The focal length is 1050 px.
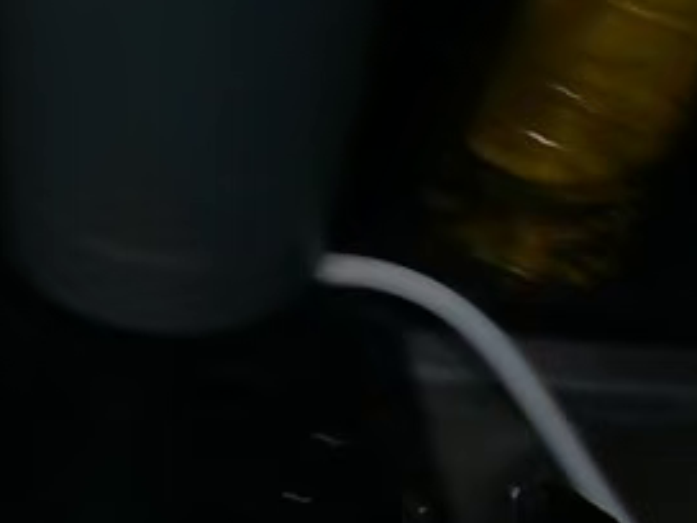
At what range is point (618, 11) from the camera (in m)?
0.364

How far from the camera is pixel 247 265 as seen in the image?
0.320m

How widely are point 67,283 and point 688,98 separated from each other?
0.231 m

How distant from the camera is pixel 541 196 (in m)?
0.403

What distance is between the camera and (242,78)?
10.81 inches

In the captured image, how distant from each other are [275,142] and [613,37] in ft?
0.464

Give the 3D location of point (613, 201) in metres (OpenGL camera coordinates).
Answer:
(0.103, 0.023, -0.409)

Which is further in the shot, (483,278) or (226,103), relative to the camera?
(483,278)

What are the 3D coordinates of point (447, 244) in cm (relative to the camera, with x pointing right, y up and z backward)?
(3.9, 0.6, -41.1)

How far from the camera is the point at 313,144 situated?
30.5 centimetres

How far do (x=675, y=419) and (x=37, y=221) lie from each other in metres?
0.255

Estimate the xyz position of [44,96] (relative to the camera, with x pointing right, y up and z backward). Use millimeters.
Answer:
(-80, 43, -282)

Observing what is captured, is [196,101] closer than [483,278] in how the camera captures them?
Yes

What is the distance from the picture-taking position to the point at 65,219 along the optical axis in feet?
0.997

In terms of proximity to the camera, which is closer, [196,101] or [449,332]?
[196,101]

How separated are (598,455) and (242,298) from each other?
6.59 inches

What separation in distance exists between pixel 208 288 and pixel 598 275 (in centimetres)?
17.6

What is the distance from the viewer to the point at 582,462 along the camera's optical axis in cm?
38.0

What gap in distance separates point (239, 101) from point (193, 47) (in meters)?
0.020

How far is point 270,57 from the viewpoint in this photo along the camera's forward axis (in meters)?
0.275

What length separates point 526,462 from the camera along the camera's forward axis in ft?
1.232
